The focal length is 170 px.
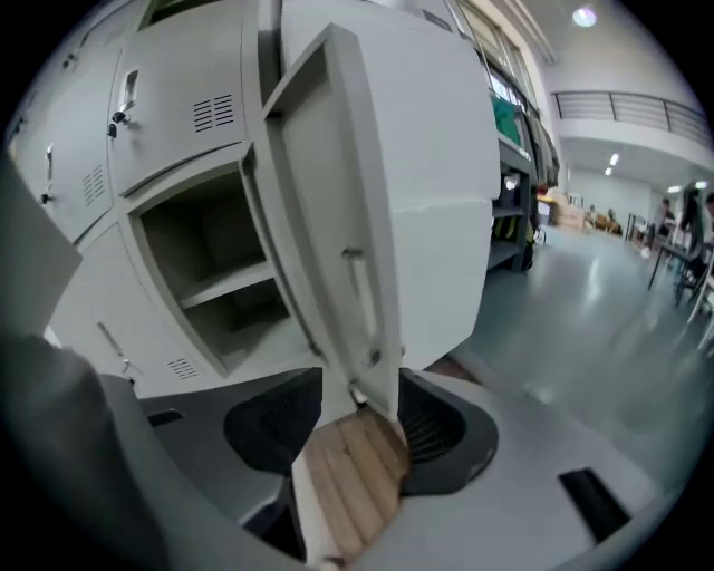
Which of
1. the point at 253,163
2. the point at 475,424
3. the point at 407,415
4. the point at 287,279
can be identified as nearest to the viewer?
the point at 475,424

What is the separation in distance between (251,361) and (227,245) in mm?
453

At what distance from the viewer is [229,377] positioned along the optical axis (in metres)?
0.345

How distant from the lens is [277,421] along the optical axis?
5.6 cm

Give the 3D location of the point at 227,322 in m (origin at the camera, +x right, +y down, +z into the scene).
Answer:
(-0.443, 0.126, 0.477)

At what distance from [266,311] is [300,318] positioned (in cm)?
33.9

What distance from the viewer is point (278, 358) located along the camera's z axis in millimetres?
392

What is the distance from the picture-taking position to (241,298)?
623 mm

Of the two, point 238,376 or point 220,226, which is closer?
point 238,376

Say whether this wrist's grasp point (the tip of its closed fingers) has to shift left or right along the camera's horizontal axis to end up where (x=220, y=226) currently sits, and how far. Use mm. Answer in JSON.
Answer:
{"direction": "left", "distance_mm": 512}

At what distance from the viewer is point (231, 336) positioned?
47.5cm

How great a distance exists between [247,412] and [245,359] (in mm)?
466

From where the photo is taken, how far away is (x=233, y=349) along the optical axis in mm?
422

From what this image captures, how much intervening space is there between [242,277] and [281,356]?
0.727 feet

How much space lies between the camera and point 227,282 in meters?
0.320

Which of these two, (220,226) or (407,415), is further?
(220,226)

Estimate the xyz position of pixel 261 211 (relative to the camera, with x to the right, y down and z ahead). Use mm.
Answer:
(-161, -123, 244)

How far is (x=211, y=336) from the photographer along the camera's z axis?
35.7 centimetres

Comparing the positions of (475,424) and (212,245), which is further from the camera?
(212,245)

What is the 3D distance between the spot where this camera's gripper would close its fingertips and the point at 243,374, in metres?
0.424

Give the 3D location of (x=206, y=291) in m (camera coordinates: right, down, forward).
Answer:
(-0.339, 0.014, 0.302)

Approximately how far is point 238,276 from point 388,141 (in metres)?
0.415

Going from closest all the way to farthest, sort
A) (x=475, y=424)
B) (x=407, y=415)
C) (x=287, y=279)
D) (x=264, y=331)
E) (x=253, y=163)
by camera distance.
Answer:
(x=475, y=424) < (x=407, y=415) < (x=253, y=163) < (x=287, y=279) < (x=264, y=331)

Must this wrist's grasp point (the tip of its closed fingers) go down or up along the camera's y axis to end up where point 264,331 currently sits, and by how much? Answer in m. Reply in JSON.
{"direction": "down", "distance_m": 0.094}

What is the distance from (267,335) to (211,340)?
0.533 ft

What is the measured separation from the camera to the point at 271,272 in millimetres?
356

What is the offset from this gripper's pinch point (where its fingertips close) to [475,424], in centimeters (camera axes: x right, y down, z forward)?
(4.3, -1.1, -7.0)
